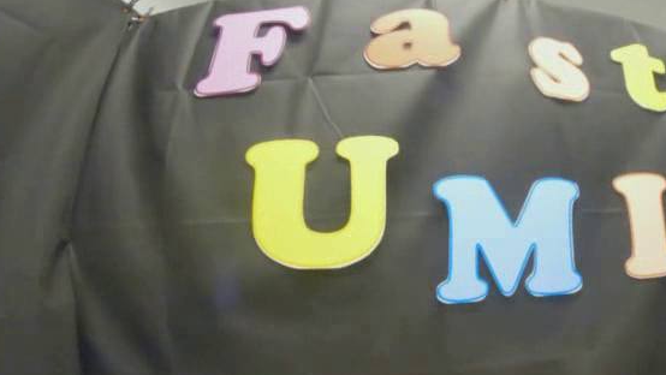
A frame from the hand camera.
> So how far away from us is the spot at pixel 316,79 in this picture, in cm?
94.3 cm.
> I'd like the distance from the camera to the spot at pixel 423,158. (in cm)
85.1 cm.
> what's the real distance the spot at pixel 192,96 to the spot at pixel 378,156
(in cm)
54.9 cm.
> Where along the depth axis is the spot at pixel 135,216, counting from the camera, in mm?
919 mm.
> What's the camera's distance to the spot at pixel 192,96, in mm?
987 mm.
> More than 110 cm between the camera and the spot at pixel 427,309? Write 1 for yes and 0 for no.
0
